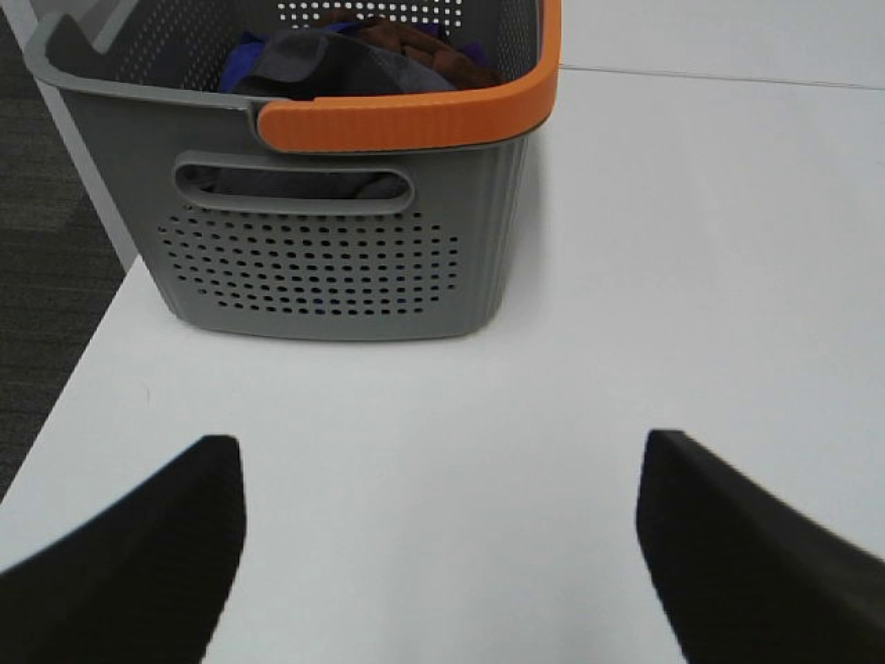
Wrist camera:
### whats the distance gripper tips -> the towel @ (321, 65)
Around 0.437 m, I'd say.

